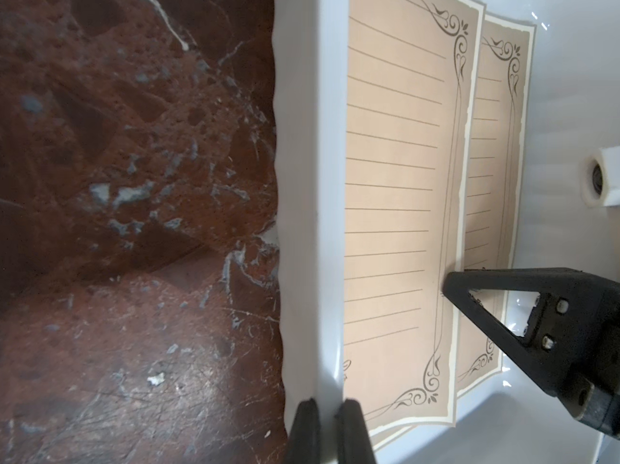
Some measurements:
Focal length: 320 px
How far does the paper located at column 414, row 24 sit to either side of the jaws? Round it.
Right: 4 centimeters
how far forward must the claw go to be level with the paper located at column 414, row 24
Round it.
14 centimeters
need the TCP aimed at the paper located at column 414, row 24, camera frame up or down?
Up
